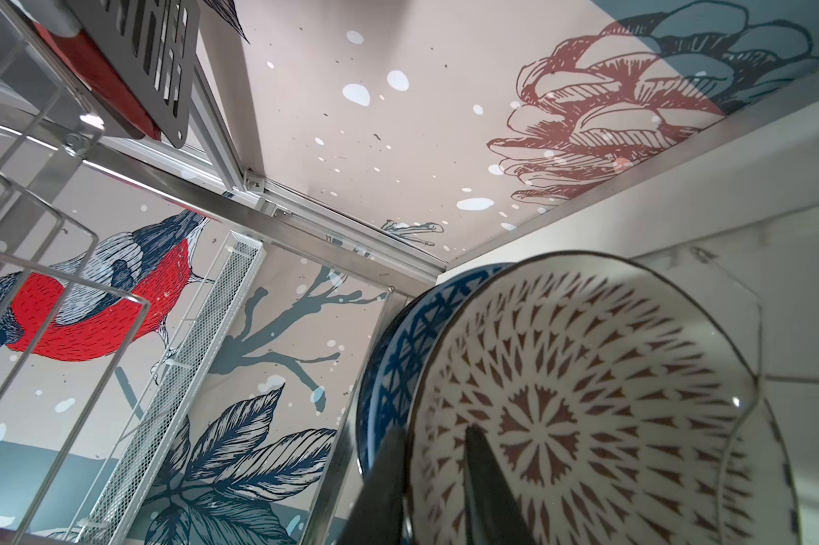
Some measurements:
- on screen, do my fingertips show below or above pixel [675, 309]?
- Below.
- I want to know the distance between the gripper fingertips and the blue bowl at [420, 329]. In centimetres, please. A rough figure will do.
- 4 cm.
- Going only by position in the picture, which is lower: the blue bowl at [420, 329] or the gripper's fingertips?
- The gripper's fingertips.
